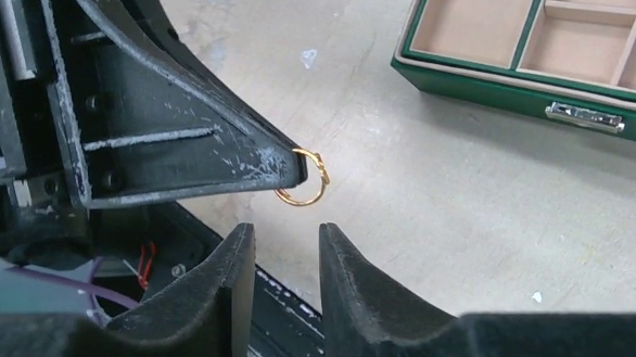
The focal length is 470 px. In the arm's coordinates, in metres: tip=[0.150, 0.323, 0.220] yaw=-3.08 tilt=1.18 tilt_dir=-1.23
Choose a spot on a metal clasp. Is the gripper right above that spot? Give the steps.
Metal clasp: pixel (585, 117)
Going straight down, the gripper lands at: (459, 255)
Gap right in the image ≈ 0.083 m
Gap up in the image ≈ 0.065 m
Image right, in the arm's axes = (cos(yaw), sin(yaw)) = (cos(-3.08), sin(-3.08)) = (-0.998, -0.062)
Image up, in the arm's axes = (-sin(yaw), cos(yaw)) = (0.062, -0.998)
Move = gap right × image right + gap up × image up = 0.083 × (-0.998, -0.062) + 0.065 × (0.062, -0.998) = (-0.079, -0.070) m
Target = tip + move = (0.150, 0.323) + (-0.079, -0.070) = (0.071, 0.253) m
Distance to move = √((-0.079)² + (-0.070)²) = 0.106 m
Lined up (within 0.02 m)? 0.106 ≥ 0.02, so no
